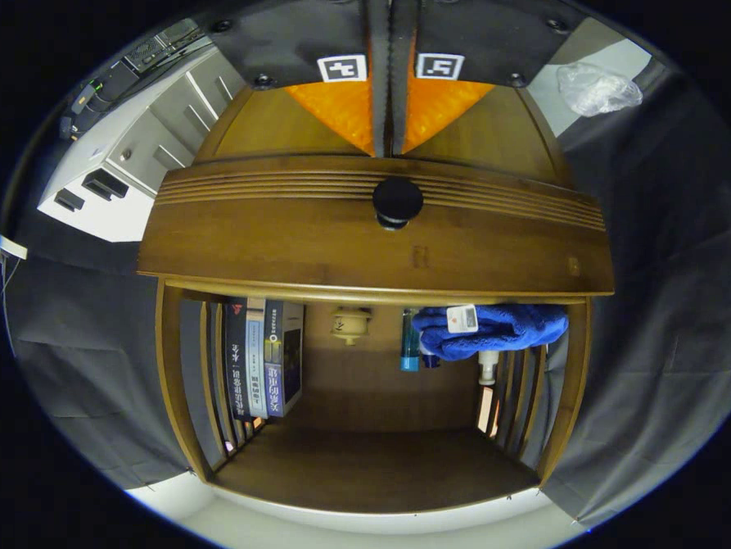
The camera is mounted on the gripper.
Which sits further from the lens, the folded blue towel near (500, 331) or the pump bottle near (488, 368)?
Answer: the pump bottle
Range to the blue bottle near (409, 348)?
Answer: 557mm
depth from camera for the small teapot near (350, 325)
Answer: 560mm
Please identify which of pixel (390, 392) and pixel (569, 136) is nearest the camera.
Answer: pixel (390, 392)
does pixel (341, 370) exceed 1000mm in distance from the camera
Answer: no
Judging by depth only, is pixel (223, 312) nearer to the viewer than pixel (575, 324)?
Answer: no
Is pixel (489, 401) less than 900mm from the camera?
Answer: yes
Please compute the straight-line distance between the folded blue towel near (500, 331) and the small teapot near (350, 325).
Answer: 350mm
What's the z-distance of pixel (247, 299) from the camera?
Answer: 457mm
